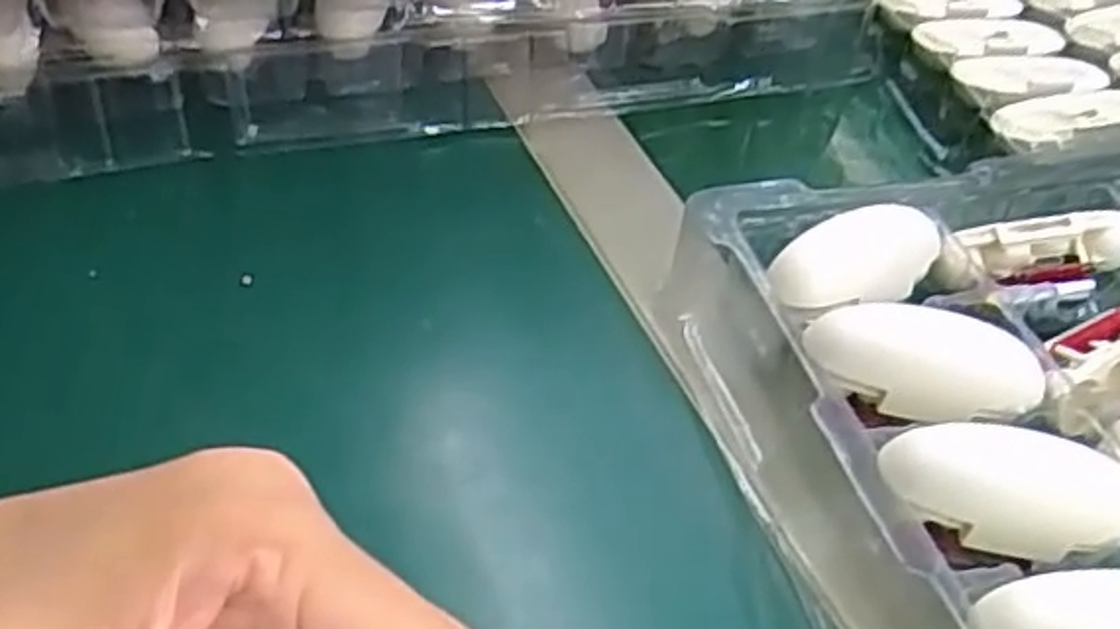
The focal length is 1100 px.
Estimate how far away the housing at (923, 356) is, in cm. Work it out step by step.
Opposite edges: (802, 344), (1046, 385)
Real size ≈ 6.6 cm
Size in the image = √((1046 - 802)² + (385 - 344)²) = 247 px
Distance = focal length × real size / size in the image = 1100 × 6.6 / 247 = 29.4 cm
